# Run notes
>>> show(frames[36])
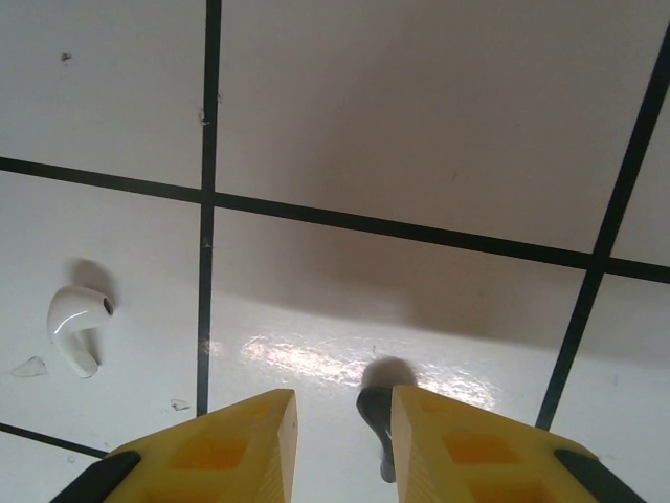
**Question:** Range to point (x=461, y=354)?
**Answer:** roughly 110 millimeters

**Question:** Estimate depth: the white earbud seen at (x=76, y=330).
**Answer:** roughly 125 millimeters

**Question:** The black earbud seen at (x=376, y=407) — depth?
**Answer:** roughly 116 millimeters

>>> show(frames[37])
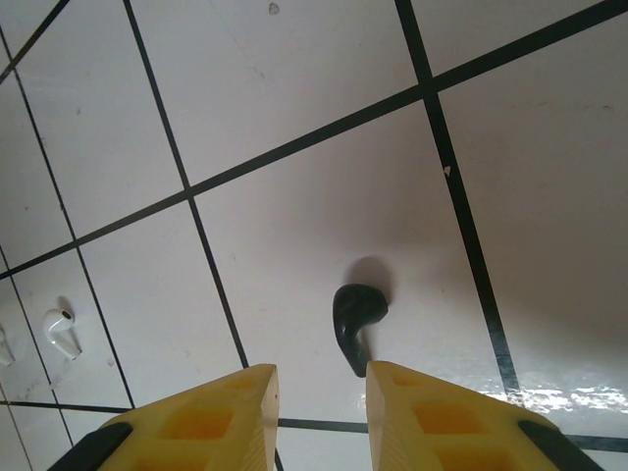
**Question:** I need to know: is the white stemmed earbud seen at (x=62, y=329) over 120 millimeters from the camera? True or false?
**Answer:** true

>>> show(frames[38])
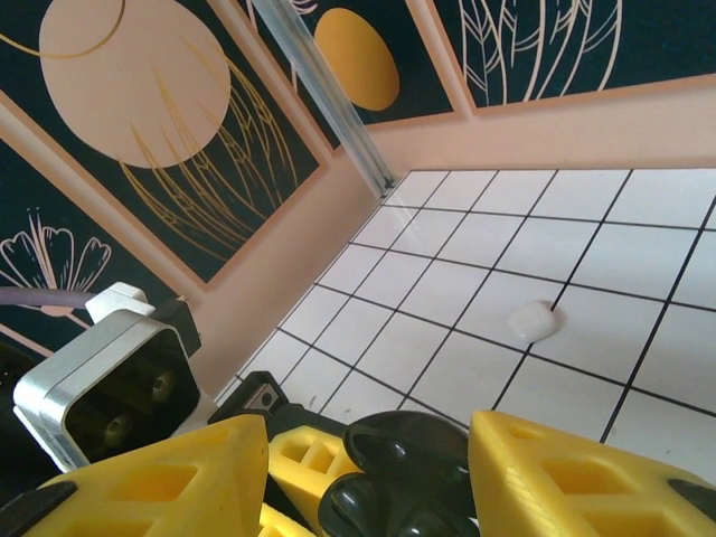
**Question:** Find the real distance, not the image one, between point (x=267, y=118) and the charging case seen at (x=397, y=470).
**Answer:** roughly 737 millimeters

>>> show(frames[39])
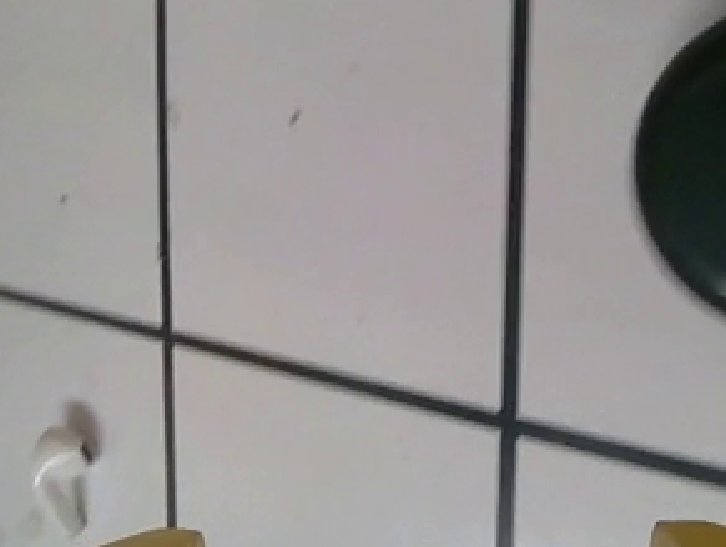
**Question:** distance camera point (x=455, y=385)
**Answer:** roughly 198 millimeters

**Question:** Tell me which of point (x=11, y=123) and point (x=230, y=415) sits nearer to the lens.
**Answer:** point (x=230, y=415)

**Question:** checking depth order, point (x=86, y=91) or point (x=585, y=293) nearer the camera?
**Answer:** point (x=585, y=293)

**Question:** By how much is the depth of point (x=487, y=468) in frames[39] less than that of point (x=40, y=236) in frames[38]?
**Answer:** 387 millimeters

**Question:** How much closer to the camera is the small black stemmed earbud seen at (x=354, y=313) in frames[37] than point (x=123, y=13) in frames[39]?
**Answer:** 129 millimeters

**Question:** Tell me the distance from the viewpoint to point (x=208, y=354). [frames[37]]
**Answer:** roughly 172 millimeters

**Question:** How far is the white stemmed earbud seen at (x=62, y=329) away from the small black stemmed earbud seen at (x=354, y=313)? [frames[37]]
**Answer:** roughly 200 millimeters

